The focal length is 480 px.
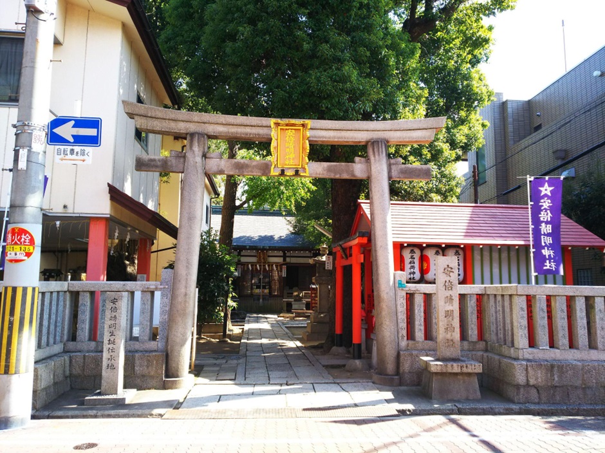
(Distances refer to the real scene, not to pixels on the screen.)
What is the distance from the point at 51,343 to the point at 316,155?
7827 millimetres

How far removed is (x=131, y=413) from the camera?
6957mm

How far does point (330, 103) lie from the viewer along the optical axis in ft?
37.1

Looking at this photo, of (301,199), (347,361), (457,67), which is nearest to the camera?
(347,361)

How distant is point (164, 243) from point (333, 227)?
9.28 m

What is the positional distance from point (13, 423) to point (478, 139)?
59.1ft

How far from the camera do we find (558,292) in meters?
8.20

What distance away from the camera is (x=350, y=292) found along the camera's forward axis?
13.2 metres

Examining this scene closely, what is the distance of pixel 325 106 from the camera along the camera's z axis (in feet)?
37.4

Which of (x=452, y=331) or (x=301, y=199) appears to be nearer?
(x=452, y=331)

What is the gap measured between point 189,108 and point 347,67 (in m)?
11.3

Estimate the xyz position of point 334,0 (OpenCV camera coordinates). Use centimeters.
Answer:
(78, -554, 1175)

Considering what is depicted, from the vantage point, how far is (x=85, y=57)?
11.2 m

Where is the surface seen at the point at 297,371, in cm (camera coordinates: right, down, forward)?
(-10, 312, 1029)

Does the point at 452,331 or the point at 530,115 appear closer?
the point at 452,331

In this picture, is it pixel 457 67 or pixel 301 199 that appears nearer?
pixel 457 67

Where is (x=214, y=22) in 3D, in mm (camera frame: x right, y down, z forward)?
(-2362, -5454, 12766)

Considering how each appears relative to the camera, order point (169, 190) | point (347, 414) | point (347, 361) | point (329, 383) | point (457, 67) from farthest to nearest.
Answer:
point (169, 190) → point (457, 67) → point (347, 361) → point (329, 383) → point (347, 414)

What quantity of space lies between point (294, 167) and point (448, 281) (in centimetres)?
357

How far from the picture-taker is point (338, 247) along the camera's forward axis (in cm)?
1291

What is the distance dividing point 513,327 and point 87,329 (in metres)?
7.43

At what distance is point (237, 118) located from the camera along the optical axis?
9.27 m

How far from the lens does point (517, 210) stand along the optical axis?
13805mm
